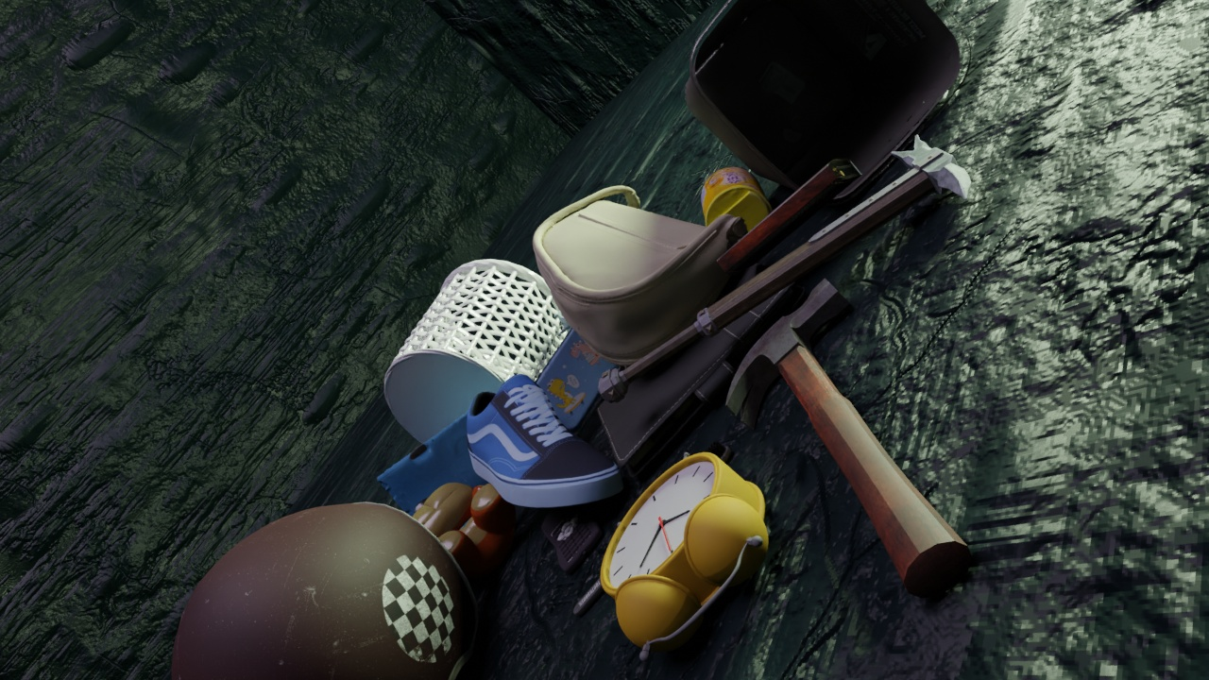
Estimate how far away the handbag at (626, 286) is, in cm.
85.3
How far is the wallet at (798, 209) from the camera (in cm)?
72.0
